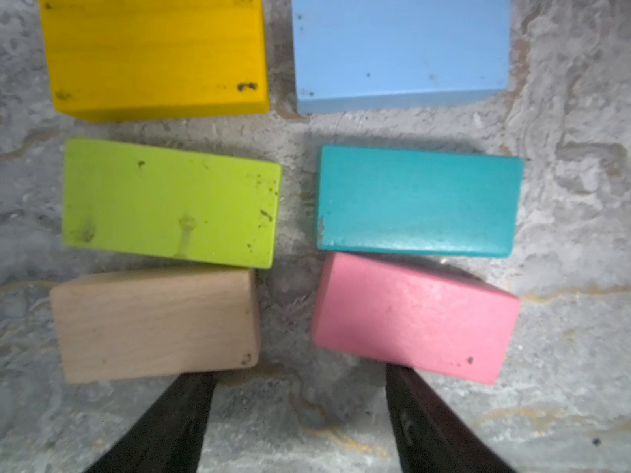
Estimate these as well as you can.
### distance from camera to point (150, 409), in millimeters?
Approx. 71 millimeters

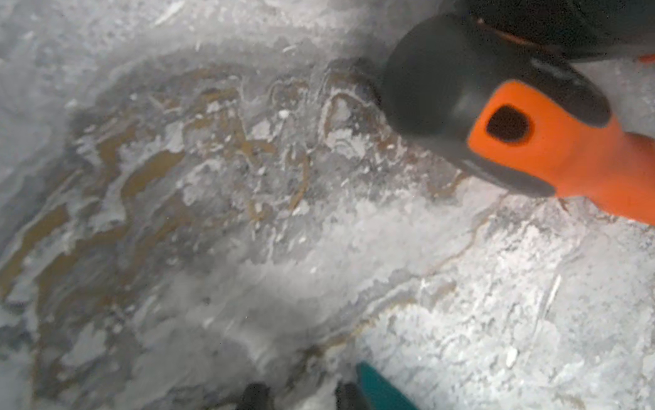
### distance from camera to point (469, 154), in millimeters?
Approx. 95 millimeters

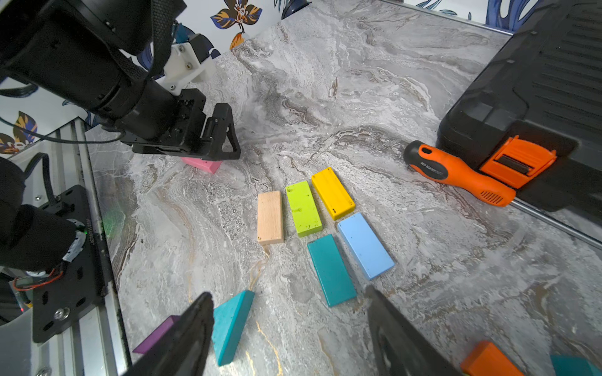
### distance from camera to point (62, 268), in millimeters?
Approx. 249 millimeters

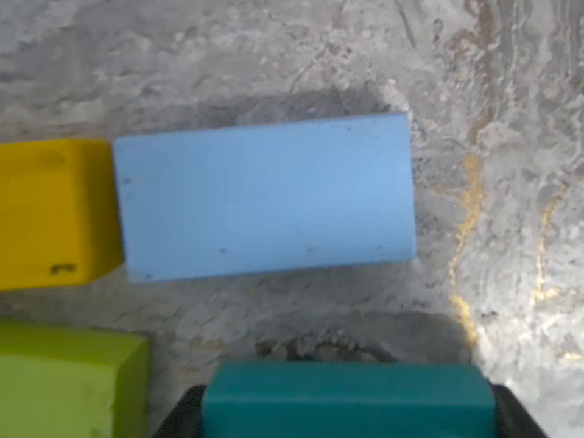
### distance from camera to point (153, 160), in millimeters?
Approx. 88 millimeters

